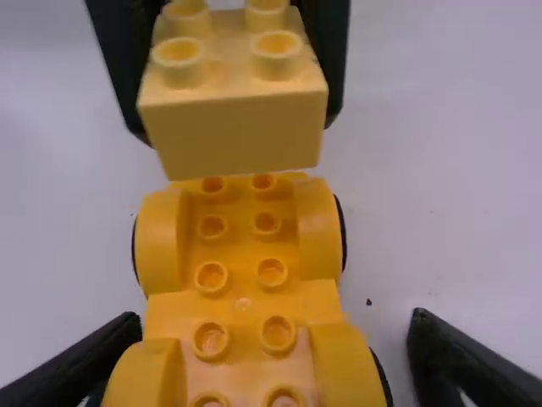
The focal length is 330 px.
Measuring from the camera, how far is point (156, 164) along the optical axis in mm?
150

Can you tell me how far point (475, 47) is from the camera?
205 millimetres

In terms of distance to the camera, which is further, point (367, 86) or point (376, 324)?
point (367, 86)

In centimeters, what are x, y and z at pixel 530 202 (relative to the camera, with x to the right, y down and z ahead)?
(10.3, -0.2, 13.1)

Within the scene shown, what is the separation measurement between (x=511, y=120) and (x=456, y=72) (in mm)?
45

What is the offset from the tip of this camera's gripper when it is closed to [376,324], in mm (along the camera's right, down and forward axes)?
(32, 2, 9)

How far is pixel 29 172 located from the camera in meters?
0.148

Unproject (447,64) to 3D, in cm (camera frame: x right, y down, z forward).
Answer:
(10.3, -8.4, 19.4)

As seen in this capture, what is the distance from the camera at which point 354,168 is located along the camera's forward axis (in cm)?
14.4

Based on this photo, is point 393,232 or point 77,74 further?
point 77,74

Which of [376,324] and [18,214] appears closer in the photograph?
[376,324]

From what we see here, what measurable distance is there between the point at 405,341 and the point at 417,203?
2.18 inches

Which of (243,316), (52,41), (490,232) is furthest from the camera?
(52,41)

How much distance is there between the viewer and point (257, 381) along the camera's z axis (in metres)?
0.075

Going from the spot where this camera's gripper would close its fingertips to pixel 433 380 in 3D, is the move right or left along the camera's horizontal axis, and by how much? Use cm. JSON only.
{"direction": "right", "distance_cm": 3.9}

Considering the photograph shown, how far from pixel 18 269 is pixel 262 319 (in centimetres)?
9.6

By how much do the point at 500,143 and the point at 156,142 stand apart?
0.156 m

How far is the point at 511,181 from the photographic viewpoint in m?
0.137

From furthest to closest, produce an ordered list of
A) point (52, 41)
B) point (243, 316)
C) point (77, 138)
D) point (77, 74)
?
1. point (52, 41)
2. point (77, 74)
3. point (77, 138)
4. point (243, 316)

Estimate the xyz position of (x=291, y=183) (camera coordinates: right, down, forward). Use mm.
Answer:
(6, -7, 103)

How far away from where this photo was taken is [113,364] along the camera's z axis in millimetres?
78

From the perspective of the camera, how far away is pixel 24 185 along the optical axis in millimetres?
144

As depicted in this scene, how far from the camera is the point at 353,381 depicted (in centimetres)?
6.5

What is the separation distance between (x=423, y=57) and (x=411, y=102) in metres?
0.049

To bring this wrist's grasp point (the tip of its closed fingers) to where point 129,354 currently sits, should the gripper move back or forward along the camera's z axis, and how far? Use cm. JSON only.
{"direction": "back", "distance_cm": 2.3}

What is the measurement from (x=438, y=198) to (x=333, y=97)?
8.6cm

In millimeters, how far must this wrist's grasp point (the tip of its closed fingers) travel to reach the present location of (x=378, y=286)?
39
